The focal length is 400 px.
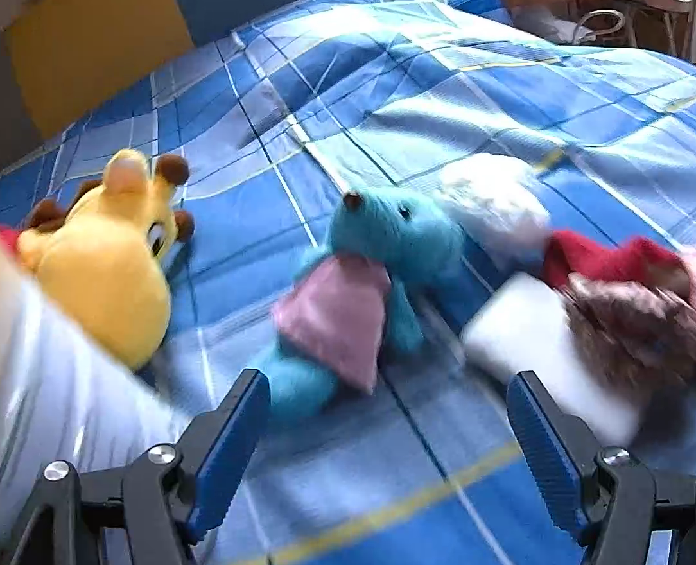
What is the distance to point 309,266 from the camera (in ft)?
0.708

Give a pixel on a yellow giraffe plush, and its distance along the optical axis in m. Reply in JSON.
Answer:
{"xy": [115, 264], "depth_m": 0.189}

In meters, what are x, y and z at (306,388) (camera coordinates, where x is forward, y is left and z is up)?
(0.185, 0.020, -0.051)

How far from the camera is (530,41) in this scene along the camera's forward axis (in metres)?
0.410

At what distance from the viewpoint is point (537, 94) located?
0.336 meters

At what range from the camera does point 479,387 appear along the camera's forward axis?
0.185 m

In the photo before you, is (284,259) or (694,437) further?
(284,259)

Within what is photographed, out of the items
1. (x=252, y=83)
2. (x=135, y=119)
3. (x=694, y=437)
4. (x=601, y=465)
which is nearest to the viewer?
(x=601, y=465)

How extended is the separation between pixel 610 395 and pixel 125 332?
24.9 centimetres

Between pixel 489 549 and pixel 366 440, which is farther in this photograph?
pixel 366 440

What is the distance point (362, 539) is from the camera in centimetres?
15.0

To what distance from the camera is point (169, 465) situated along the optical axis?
7.3cm

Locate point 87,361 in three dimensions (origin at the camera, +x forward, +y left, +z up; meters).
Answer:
(0.126, 0.101, -0.031)

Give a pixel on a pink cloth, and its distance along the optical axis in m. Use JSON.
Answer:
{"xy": [339, 314], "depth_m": 0.193}

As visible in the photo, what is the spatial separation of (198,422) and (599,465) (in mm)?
93

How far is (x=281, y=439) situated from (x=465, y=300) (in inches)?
5.05

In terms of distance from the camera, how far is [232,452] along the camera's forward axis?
0.088 m

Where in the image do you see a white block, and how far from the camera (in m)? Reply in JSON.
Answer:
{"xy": [546, 360], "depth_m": 0.166}

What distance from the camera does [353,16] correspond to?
469 mm

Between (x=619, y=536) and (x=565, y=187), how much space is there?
26.6cm
